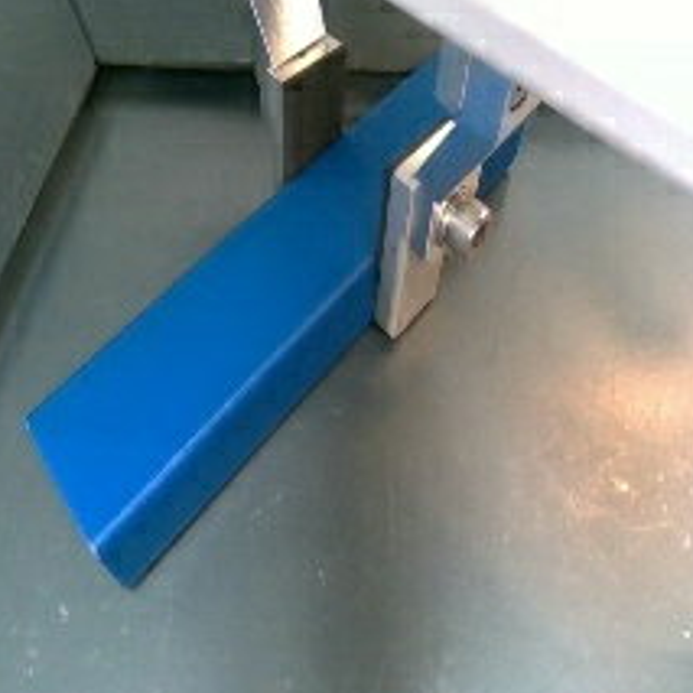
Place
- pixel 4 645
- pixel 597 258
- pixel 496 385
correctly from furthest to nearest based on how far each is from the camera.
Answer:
pixel 597 258, pixel 496 385, pixel 4 645

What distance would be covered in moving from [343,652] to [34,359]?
0.344 feet

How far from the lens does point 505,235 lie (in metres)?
0.16

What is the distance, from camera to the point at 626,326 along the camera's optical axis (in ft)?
0.48

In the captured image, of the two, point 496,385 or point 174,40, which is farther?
point 174,40

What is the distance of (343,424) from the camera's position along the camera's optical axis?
0.13m

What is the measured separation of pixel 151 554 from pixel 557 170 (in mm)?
154

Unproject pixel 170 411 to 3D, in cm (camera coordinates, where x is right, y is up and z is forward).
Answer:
(-4.2, -1.2, 12.1)

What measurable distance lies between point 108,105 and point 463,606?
179mm

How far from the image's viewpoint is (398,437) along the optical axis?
132mm

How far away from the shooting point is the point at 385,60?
0.18 meters

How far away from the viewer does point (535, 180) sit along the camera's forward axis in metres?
0.17

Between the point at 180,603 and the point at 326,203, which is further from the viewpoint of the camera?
the point at 326,203

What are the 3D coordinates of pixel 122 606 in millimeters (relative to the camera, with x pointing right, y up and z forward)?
(-51, -44, 112)

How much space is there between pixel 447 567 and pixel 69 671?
0.279ft

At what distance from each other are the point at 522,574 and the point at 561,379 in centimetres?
4.3

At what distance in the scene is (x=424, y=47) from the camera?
7.01 inches

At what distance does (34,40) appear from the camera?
168mm

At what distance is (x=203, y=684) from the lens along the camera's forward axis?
0.346ft

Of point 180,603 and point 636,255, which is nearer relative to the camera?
point 180,603

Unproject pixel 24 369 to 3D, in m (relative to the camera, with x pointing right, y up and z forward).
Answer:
(-0.091, -0.005, 0.138)

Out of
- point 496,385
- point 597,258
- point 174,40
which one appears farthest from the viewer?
point 174,40

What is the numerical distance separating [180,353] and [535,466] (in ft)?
0.30
